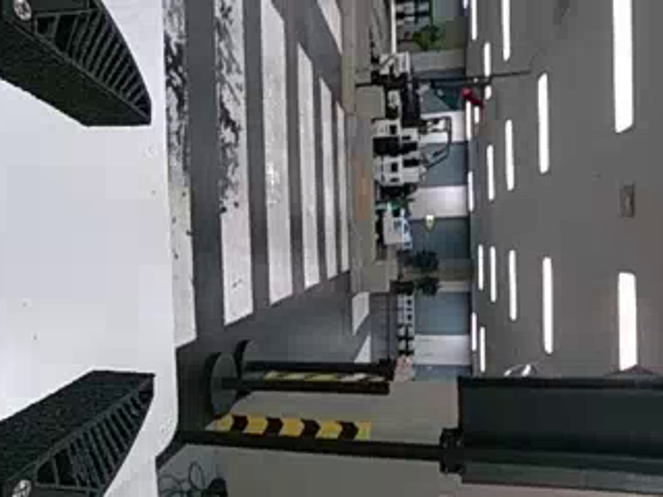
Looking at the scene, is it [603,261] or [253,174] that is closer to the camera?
[253,174]

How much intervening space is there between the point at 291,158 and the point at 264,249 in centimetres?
104.1

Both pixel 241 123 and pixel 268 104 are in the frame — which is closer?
pixel 241 123

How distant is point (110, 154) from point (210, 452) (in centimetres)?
214.0

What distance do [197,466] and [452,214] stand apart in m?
12.496

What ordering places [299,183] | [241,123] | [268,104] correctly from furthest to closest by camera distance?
1. [299,183]
2. [268,104]
3. [241,123]

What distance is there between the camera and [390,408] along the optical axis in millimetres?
2522

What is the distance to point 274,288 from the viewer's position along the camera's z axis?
327.5cm

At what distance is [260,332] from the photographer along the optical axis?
2972 mm

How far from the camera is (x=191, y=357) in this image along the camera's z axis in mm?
2093

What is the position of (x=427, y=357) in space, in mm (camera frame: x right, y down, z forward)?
(2974, 3378, 14049)

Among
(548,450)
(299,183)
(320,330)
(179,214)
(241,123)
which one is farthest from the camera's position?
(320,330)

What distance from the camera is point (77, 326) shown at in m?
0.418

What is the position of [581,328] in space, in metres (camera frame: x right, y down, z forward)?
(2.628, 0.842, 4.792)

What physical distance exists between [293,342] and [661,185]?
2.931m

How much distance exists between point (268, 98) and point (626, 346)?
345.3 cm

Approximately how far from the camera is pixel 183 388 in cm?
201.9

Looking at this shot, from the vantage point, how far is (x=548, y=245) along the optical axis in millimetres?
5994

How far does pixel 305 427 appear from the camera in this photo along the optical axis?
2227mm

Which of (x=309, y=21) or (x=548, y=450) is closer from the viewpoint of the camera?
(x=548, y=450)

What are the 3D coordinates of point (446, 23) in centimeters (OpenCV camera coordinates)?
(303.3, -595.8, 1190.6)

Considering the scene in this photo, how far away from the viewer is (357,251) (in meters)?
6.851

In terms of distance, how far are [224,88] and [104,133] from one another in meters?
2.236
